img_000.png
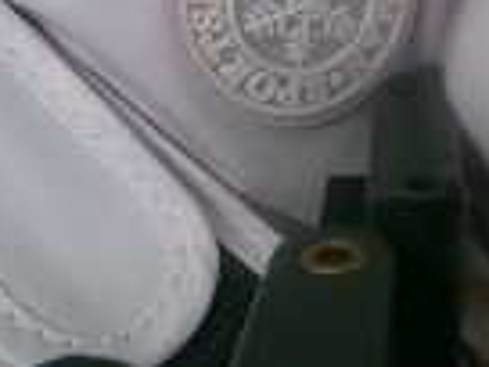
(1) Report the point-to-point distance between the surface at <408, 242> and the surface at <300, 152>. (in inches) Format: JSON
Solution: {"result_in": 0.9}
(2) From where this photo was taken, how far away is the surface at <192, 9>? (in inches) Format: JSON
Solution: {"result_in": 3.3}
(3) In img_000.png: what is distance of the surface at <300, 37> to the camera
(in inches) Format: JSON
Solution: {"result_in": 3.4}
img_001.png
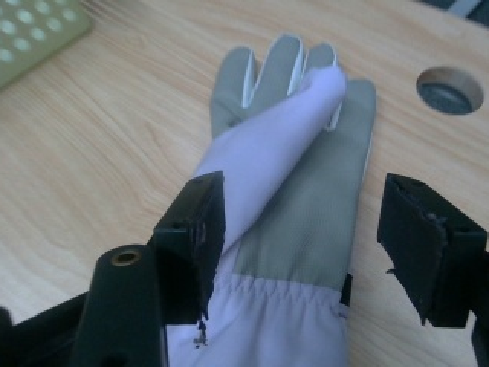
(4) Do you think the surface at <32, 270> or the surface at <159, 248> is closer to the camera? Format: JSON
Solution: {"result": "surface at <159, 248>"}
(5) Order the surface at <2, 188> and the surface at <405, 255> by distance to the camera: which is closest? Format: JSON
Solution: {"result": "surface at <405, 255>"}
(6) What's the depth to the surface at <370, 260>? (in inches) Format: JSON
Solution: {"result_in": 7.5}
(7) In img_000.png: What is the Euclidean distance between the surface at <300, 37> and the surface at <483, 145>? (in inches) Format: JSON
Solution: {"result_in": 1.0}
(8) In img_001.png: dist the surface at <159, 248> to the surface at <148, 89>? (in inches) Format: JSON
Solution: {"result_in": 8.8}
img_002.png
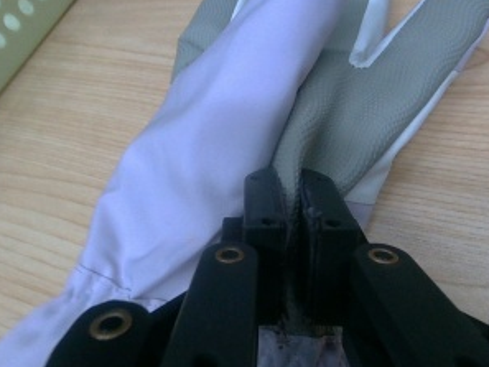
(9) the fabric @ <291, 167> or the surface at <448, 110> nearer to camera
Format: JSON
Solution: {"result": "fabric @ <291, 167>"}
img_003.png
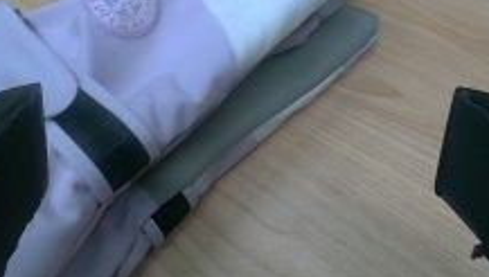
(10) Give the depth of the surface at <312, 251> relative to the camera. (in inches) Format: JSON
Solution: {"result_in": 8.0}
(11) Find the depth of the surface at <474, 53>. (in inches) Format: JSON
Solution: {"result_in": 10.4}
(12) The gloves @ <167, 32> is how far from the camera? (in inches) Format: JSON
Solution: {"result_in": 7.2}
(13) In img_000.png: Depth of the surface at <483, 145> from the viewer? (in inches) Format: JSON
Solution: {"result_in": 3.5}
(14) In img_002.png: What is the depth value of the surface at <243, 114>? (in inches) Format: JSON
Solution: {"result_in": 3.6}
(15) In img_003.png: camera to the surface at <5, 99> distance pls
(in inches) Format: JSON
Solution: {"result_in": 3.2}
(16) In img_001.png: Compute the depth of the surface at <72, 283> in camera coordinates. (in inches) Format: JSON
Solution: {"result_in": 7.9}
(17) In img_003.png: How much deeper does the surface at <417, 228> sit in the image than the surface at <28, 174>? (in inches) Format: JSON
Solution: {"result_in": 5.0}
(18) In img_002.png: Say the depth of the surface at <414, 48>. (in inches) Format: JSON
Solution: {"result_in": 4.3}
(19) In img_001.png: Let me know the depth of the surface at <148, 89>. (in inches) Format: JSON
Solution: {"result_in": 10.6}
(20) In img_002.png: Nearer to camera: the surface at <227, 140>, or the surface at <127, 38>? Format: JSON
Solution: {"result": "surface at <227, 140>"}
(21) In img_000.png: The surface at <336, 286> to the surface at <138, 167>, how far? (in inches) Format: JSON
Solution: {"result_in": 1.1}
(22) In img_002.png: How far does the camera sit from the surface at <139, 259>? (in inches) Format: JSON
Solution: {"result_in": 4.2}
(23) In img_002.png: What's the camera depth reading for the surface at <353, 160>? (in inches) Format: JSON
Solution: {"result_in": 4.2}
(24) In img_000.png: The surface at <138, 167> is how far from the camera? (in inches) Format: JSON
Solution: {"result_in": 3.3}
